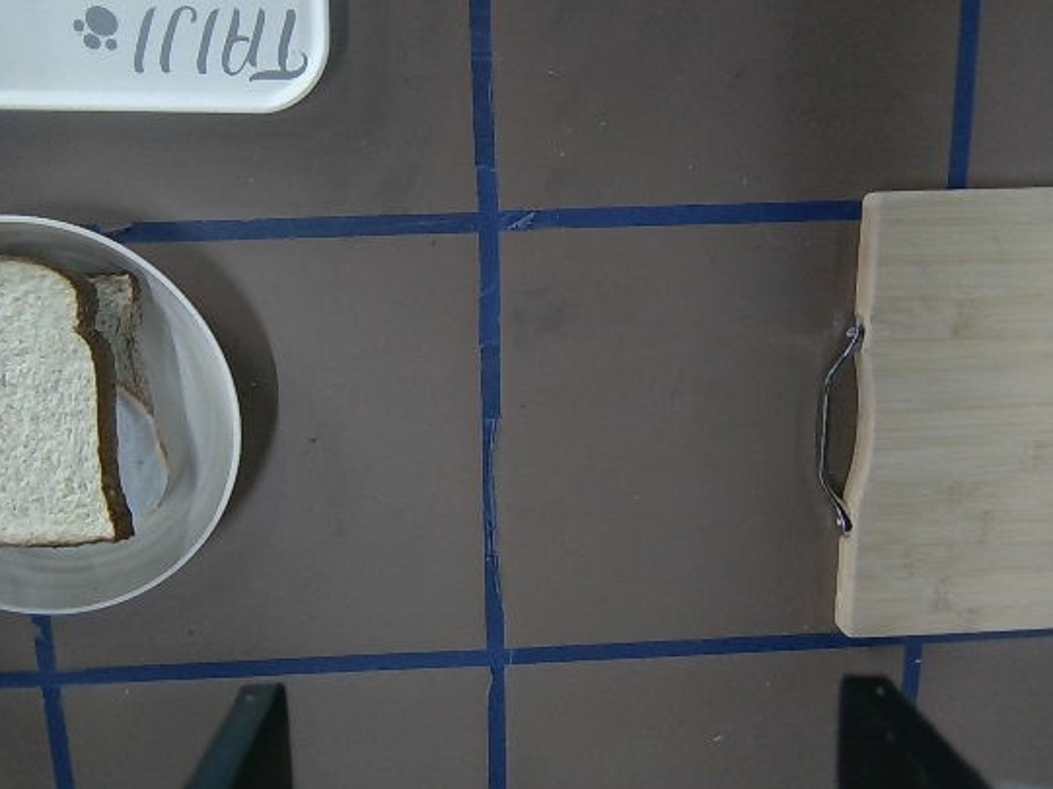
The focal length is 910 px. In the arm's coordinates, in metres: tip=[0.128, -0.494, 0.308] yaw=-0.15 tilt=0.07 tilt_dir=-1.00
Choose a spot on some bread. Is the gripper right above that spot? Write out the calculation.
Bread: pixel (4, 369)
Where the gripper would land: (488, 390)
Gap right in the image ~ -0.226 m
Gap up in the image ~ 0.023 m
Image right, in the arm's axes = (cos(yaw), sin(yaw)) = (cos(-0.15), sin(-0.15)) = (0.989, -0.149)
Image up, in the arm's axes = (-sin(yaw), cos(yaw)) = (0.149, 0.989)
Move = gap right * image right + gap up * image up = -0.226 * (0.989, -0.149) + 0.023 * (0.149, 0.989) = (-0.220, 0.056) m
Goal = tip + move = (0.128, -0.494) + (-0.220, 0.056) = (-0.092, -0.438) m
Distance to move = sqrt((-0.220)**2 + 0.056**2) = 0.227 m
Lined up (within 0.02 m)? 0.227 >= 0.02, so no
